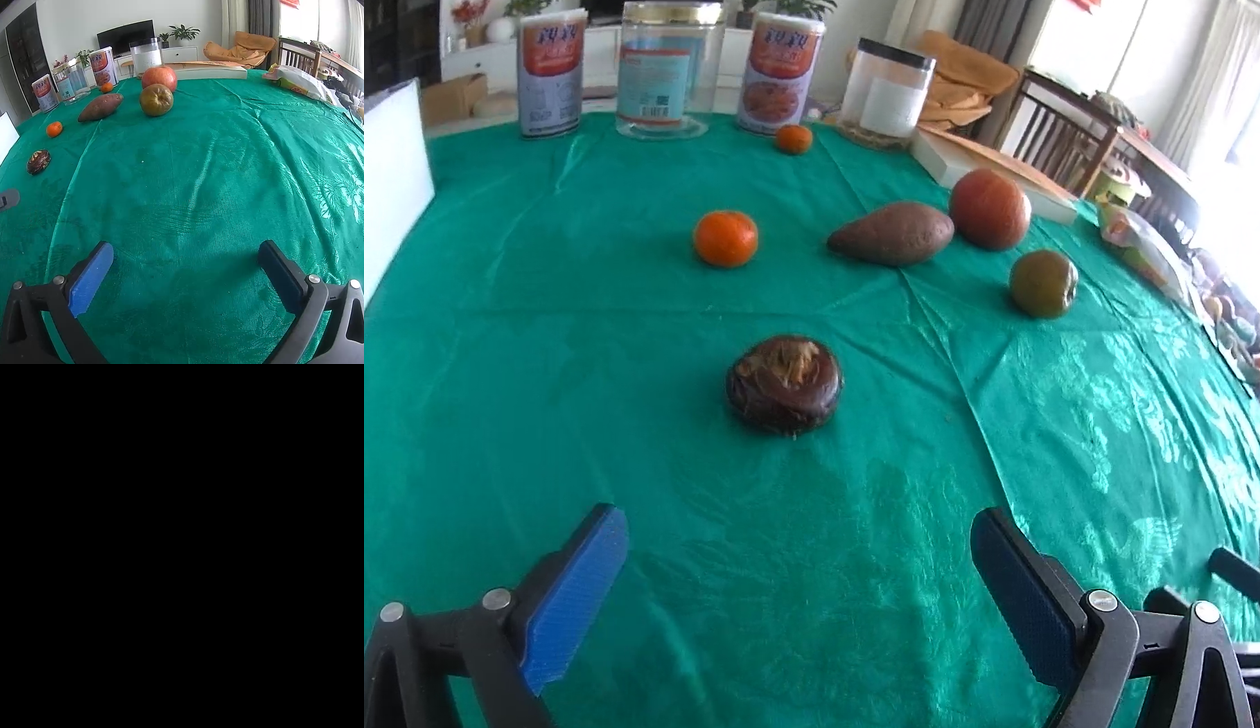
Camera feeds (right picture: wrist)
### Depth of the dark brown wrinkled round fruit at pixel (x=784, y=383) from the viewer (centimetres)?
15.1 centimetres

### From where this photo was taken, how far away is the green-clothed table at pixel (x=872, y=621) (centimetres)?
12.0 centimetres

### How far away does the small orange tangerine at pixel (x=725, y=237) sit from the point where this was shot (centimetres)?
20.3 centimetres

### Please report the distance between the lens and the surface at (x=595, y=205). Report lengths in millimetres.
231 millimetres

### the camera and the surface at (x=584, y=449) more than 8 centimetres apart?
Yes

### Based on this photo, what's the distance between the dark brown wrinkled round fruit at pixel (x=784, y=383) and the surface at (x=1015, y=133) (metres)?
2.458 metres

